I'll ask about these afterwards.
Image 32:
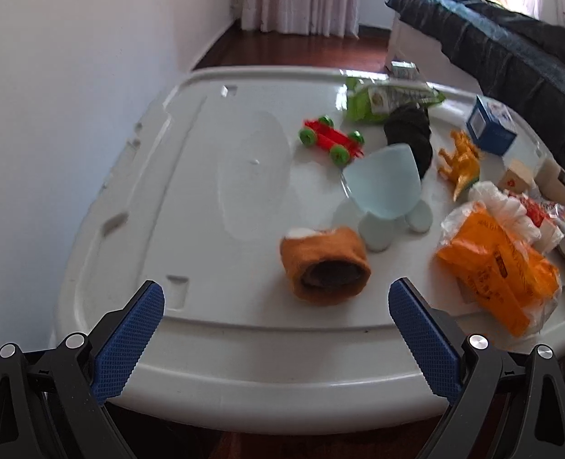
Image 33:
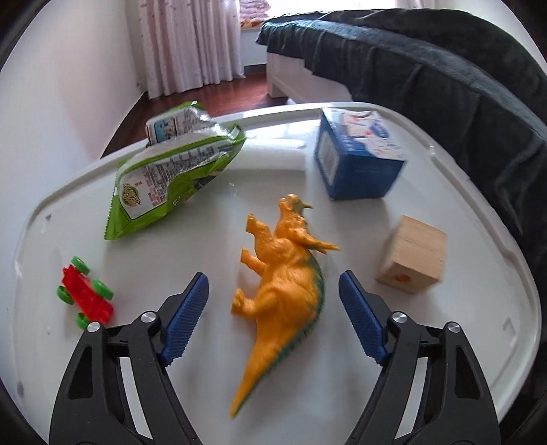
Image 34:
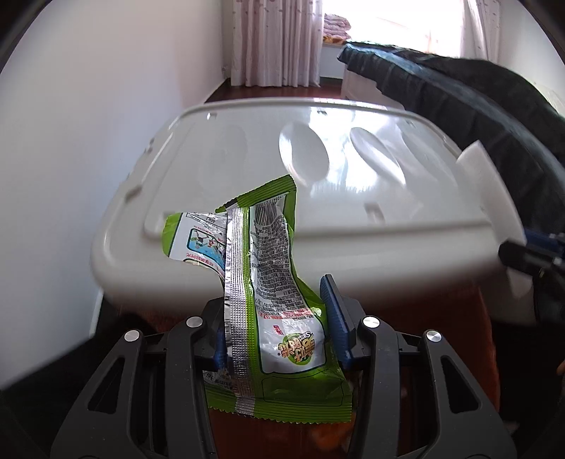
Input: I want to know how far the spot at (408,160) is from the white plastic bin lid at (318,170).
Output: That's roughly 7 inches.
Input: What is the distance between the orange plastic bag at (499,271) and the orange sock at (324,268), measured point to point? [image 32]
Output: Around 5 inches.
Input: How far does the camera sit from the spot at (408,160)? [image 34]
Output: Maybe 12 inches.
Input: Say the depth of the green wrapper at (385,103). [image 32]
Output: I'd say 12 inches.
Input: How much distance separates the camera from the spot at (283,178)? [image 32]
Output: About 10 inches.
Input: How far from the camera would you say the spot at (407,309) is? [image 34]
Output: Roughly 9 inches.
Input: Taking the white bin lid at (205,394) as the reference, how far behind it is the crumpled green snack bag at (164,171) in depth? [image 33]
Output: It's 2 inches farther away.
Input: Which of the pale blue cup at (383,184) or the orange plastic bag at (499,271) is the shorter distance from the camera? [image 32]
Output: The orange plastic bag, by the look of it.
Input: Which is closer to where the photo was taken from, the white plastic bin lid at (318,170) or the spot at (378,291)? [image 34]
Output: That's the spot at (378,291).
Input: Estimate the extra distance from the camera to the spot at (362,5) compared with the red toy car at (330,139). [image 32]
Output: I'd say 47 inches.
